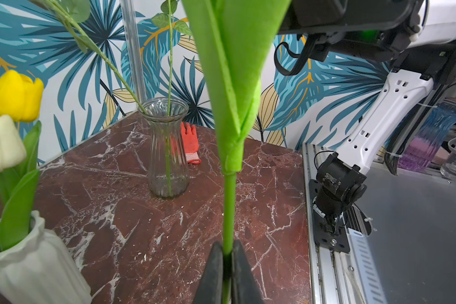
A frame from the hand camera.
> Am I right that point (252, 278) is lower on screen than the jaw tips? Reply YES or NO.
YES
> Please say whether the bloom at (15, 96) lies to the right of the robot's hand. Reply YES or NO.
NO
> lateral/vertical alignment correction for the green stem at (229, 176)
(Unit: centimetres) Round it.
right: 0 centimeters, up: 4 centimeters
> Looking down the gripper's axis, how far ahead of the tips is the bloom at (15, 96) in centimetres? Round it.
11 centimeters
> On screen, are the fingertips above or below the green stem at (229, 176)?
below
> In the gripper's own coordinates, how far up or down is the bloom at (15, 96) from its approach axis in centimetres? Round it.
up: 4 centimeters
